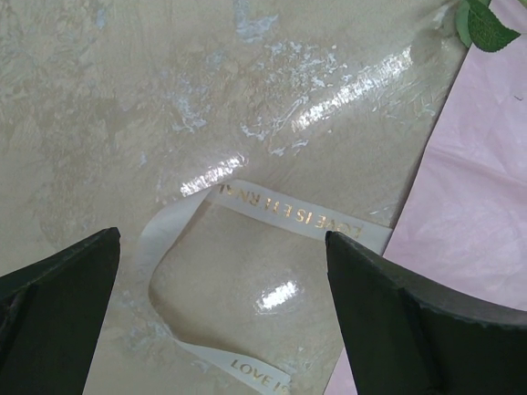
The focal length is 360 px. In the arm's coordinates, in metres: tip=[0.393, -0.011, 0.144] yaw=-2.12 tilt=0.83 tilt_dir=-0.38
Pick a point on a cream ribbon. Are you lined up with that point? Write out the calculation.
Cream ribbon: at (278, 210)
Where the gripper would land, going straight down: (258, 205)
Gap right in the image ≈ 0.015 m
Gap up in the image ≈ -0.002 m
Image right, in the arm's axes = (cos(yaw), sin(yaw)) = (cos(-2.12), sin(-2.12)) = (-0.522, -0.853)
Image up, in the arm's axes = (-sin(yaw), cos(yaw)) = (0.853, -0.522)
Move = gap right × image right + gap up × image up = 0.015 × (-0.522, -0.853) + (-0.002) × (0.853, -0.522) = (-0.010, -0.012) m
Goal = tip + move = (0.393, -0.011) + (-0.010, -0.012) = (0.383, -0.023) m
Length of the move = √((-0.010)² + (-0.012)²) = 0.016 m
Lined up (within 0.02 m)? 0.016 < 0.02, so yes
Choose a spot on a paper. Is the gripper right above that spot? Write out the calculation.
Paper: at (460, 230)
Where the gripper would land, going straight down: (258, 205)
Gap right in the image ≈ 0.148 m
Gap up in the image ≈ -0.015 m
Image right, in the arm's axes = (cos(yaw), sin(yaw)) = (cos(-2.12), sin(-2.12)) = (-0.522, -0.853)
Image up, in the arm's axes = (-sin(yaw), cos(yaw)) = (0.853, -0.522)
Move = gap right × image right + gap up × image up = 0.148 × (-0.522, -0.853) + (-0.015) × (0.853, -0.522) = (-0.090, -0.118) m
Goal = tip + move = (0.393, -0.011) + (-0.090, -0.118) = (0.303, -0.129) m
Length of the move = √((-0.090)² + (-0.118)²) = 0.148 m
Lined up (within 0.02 m)? 0.148 ≥ 0.02, so no
